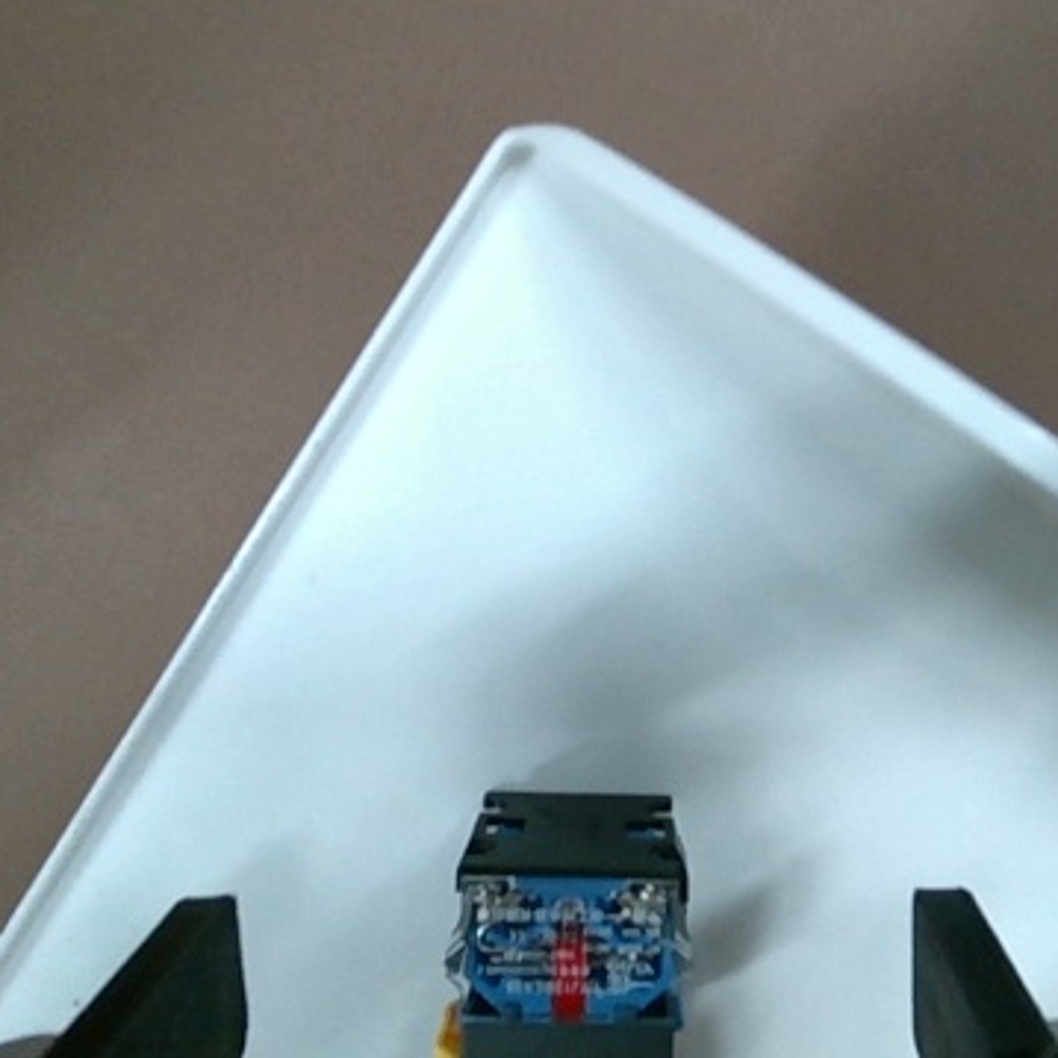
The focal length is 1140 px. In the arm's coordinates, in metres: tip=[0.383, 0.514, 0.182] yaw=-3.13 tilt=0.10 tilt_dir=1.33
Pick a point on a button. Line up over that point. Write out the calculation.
Button: pixel (570, 965)
Spot straight below the gripper: (582, 878)
Error right in the image: about -0.002 m
Error up in the image: about -0.012 m
Image right, in the arm's axes = (cos(yaw), sin(yaw)) = (cos(-3.13), sin(-3.13)) = (-1.000, -0.012)
Image up, in the arm's axes = (-sin(yaw), cos(yaw)) = (0.012, -1.000)
Move = error right * image right + error up * image up = -0.002 * (-1.000, -0.012) + (-0.012) * (0.012, -1.000) = (0.002, 0.012) m
Goal = tip + move = (0.383, 0.514) + (0.002, 0.012) = (0.385, 0.526) m
Length of the move = sqrt(0.002^2 + 0.012^2) = 0.012 m
Already lined up (within 0.02 m)? 0.012 < 0.02, so yes
